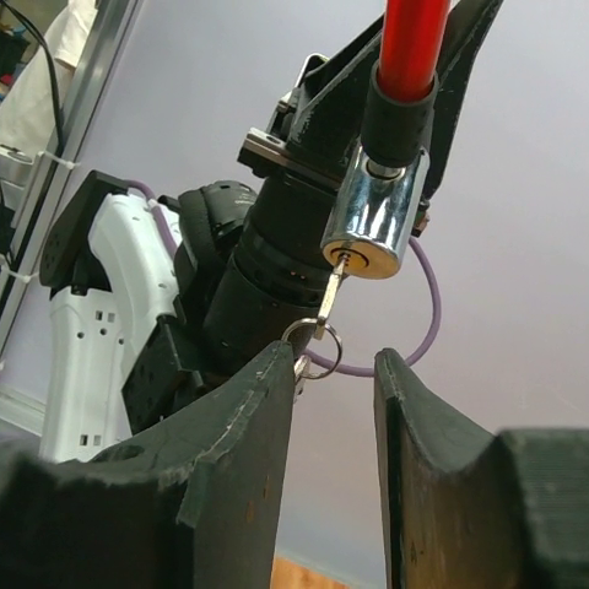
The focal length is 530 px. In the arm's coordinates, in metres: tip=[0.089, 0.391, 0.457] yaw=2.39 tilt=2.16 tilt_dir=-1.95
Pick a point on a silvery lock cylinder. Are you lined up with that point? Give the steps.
Silvery lock cylinder: pixel (379, 195)
Where the gripper would land if it went straight down: (333, 355)
Error right in the picture ≈ -0.010 m (measured in the arm's xy plane; from this camera angle, the point appears right of the landing spot)
Error up in the picture ≈ 0.005 m
Picture right, in the arm's axes = (cos(yaw), sin(yaw)) = (cos(2.39), sin(2.39)) = (-0.731, 0.683)
Picture up, in the arm's axes = (-sin(yaw), cos(yaw)) = (-0.683, -0.731)
Move = error right × picture right + error up × picture up = -0.010 × (-0.731, 0.683) + 0.005 × (-0.683, -0.731) = (0.004, -0.010) m
New position = tip + move = (0.089, 0.391) + (0.004, -0.010) = (0.093, 0.381) m
Length of the move = √(0.004² + (-0.010)²) = 0.011 m
Lined up (within 0.02 m)? 0.011 < 0.02, so yes
